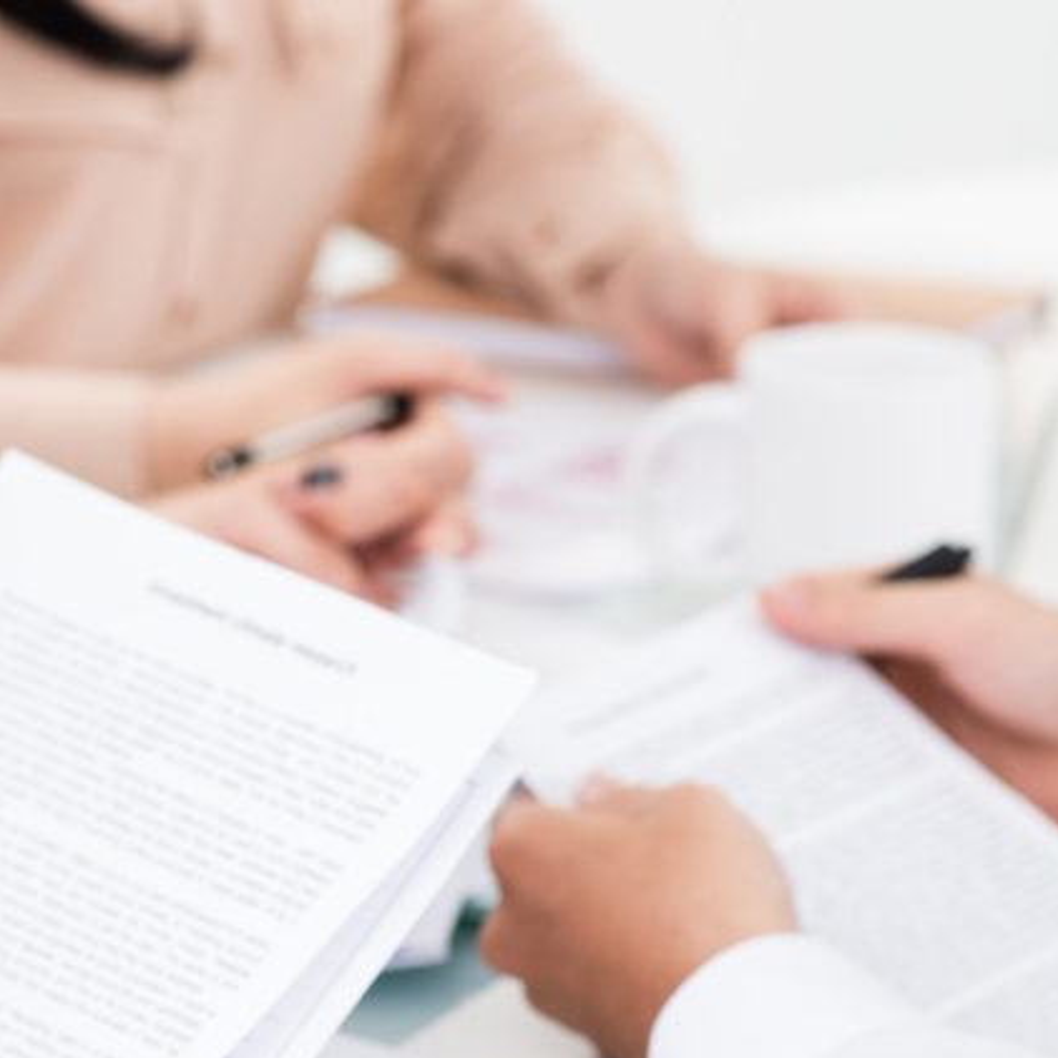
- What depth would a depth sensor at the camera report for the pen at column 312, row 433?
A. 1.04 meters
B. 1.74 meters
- B
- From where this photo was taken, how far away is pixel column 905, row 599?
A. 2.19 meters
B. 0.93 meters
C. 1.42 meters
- C
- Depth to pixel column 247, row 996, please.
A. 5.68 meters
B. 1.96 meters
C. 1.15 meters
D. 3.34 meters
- C
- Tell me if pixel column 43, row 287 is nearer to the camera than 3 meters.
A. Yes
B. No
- A
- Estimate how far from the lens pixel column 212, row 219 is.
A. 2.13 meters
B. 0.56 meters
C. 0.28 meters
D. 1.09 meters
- A
